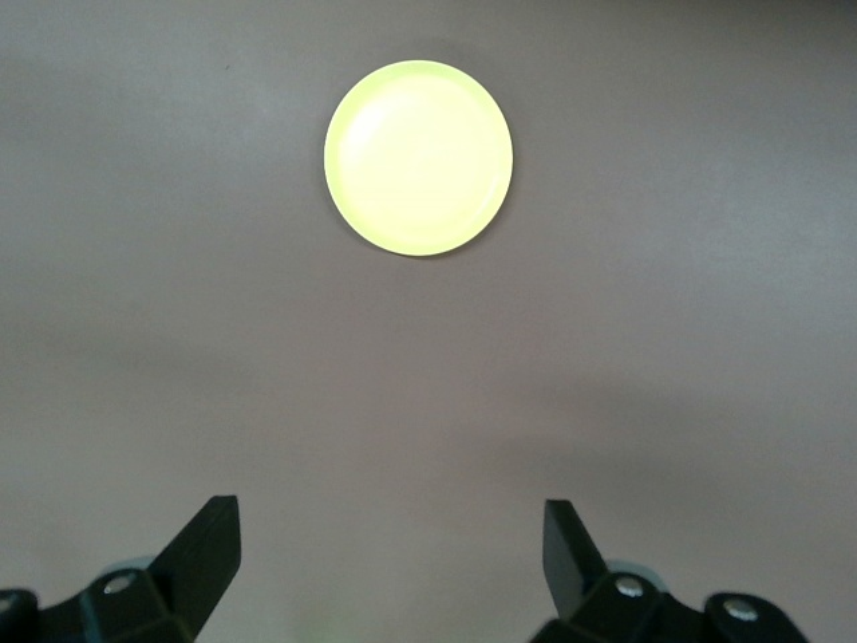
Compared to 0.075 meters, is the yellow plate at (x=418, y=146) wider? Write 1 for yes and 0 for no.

1

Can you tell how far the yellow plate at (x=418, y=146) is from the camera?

515 millimeters.

